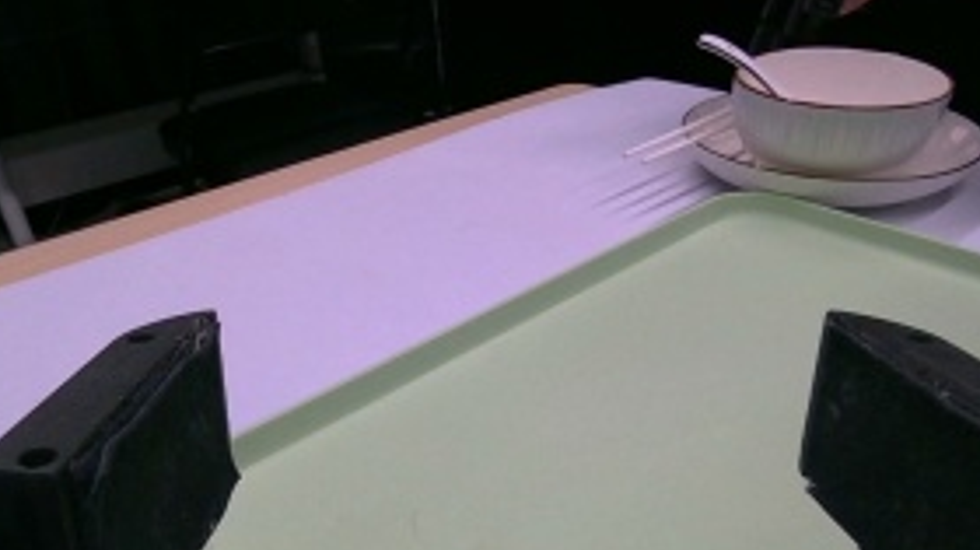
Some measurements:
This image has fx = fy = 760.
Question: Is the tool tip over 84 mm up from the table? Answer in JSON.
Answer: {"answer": true}

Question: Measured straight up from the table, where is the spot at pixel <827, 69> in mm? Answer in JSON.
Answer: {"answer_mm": 63}

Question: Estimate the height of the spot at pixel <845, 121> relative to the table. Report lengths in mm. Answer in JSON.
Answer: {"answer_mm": 61}

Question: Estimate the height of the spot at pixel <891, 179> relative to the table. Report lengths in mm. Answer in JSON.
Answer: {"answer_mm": 27}

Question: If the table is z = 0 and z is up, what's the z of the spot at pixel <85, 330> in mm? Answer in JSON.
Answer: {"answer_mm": 0}

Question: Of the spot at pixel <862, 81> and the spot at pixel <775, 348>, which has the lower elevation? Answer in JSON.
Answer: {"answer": "spot at pixel <775, 348>"}

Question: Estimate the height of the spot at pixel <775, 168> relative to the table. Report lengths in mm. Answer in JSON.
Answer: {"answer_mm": 28}

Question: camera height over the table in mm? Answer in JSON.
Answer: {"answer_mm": 192}

